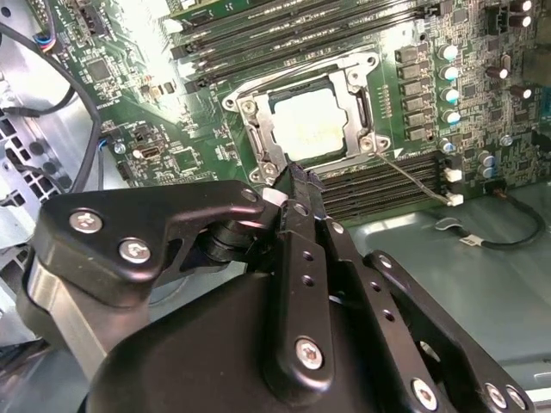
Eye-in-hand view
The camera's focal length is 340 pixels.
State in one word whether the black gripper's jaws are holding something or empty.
Empty
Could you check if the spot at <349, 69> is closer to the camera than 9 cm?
no
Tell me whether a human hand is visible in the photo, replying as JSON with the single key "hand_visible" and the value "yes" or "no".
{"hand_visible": "no"}
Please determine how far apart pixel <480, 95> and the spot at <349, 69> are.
8.9 cm
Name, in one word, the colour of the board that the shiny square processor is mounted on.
Green
